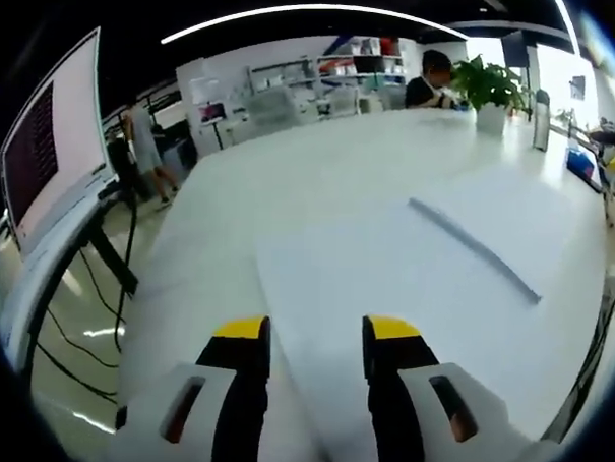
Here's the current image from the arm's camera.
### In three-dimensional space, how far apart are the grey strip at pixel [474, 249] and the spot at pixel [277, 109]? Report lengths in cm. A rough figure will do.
165 centimeters

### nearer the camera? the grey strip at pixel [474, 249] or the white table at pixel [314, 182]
the grey strip

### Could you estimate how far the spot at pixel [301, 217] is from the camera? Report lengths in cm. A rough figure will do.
30 centimeters

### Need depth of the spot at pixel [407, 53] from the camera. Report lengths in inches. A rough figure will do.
157 inches

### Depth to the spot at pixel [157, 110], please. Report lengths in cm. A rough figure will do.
379 centimeters

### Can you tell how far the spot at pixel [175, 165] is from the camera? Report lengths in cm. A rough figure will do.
343 centimeters

